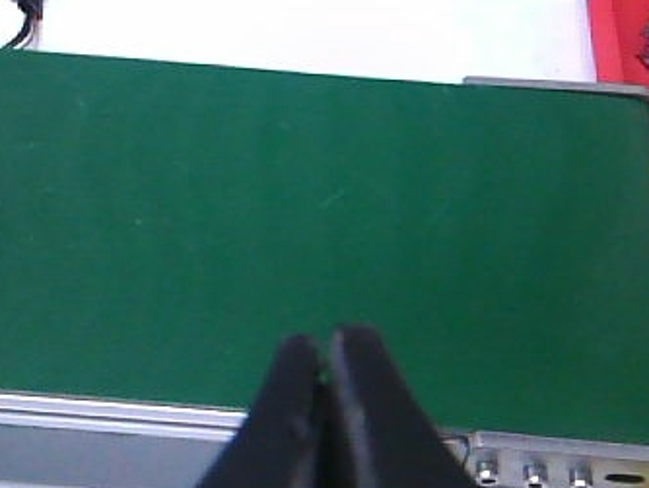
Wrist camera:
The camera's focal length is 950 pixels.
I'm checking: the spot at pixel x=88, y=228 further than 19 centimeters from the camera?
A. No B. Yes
B

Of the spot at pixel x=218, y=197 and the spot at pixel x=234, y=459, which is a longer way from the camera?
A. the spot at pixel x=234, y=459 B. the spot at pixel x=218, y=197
B

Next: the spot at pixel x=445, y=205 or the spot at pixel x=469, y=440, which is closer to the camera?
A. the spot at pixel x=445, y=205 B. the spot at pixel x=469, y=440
B

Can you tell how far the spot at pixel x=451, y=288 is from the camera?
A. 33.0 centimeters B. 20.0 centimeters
A

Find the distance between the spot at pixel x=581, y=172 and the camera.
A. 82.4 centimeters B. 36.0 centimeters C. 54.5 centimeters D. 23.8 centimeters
B

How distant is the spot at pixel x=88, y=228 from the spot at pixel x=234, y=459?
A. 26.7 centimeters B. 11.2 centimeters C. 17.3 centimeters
A

